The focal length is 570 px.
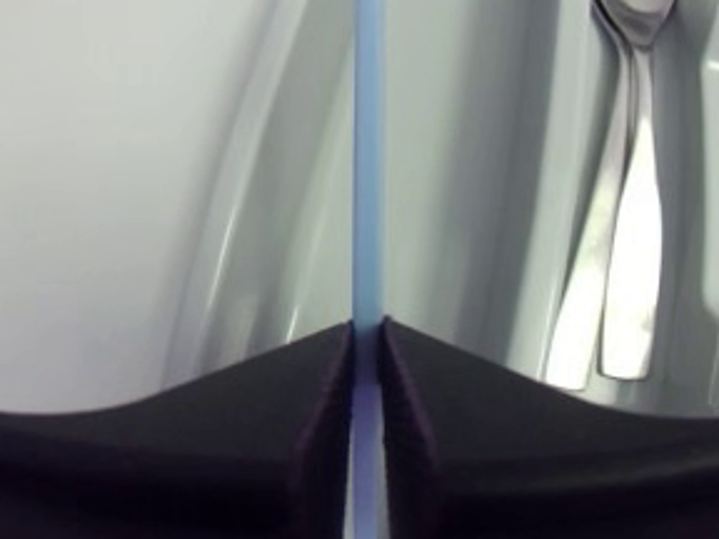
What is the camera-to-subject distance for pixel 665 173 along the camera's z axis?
18.1cm

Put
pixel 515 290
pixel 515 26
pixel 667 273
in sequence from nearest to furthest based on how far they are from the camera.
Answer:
pixel 515 290 → pixel 667 273 → pixel 515 26

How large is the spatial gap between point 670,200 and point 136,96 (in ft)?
0.694

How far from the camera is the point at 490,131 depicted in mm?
194

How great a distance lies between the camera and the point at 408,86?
0.659 ft

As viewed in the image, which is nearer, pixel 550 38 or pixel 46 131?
pixel 550 38

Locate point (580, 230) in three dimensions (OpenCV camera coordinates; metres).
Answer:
(0.074, -0.012, 0.182)

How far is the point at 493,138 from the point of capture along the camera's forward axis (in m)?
0.193

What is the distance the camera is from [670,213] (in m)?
0.177

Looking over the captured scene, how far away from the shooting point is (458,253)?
0.185 metres

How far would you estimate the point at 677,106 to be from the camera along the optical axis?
184mm

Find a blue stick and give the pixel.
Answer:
(365,63)

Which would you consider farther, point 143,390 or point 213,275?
point 143,390

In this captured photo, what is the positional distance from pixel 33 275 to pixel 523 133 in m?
0.191

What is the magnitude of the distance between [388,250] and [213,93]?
94 millimetres

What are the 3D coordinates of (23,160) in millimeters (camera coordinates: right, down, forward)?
(-146, -42, 213)

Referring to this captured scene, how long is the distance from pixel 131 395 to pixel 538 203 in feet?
0.486

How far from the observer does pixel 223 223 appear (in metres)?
0.145
